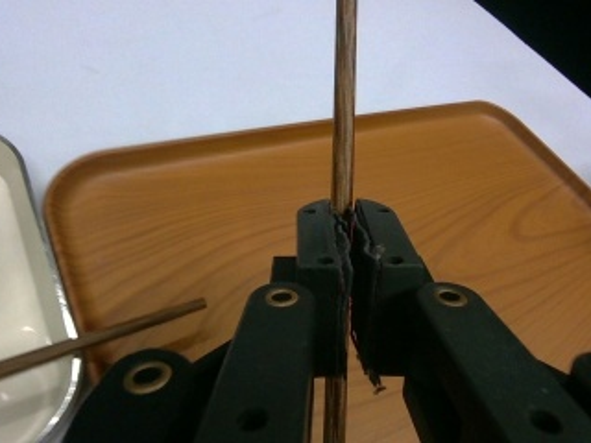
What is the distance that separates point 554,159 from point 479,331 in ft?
1.153

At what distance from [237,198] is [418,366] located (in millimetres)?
162

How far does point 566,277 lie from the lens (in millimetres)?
267

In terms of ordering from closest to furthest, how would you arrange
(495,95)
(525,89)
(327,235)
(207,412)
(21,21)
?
1. (207,412)
2. (327,235)
3. (21,21)
4. (495,95)
5. (525,89)

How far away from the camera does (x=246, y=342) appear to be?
0.201 feet

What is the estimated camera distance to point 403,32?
1.423 feet

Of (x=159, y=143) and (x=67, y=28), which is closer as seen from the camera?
(x=159, y=143)

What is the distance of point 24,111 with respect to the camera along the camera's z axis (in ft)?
0.718

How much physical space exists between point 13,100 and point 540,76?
0.539 metres

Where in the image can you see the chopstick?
(342, 111)

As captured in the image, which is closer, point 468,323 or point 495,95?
point 468,323

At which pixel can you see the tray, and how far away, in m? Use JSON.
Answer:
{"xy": [484, 213], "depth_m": 0.282}

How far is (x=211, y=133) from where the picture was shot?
233mm

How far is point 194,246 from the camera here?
7.71 inches

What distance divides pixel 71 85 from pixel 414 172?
8.96 inches

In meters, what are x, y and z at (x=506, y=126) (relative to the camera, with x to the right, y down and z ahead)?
(0.196, -0.088, 0.366)

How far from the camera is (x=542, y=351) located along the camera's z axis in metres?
0.222

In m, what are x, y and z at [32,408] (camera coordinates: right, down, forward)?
(-0.091, 0.065, 0.140)

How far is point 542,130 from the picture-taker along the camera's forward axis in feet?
1.299
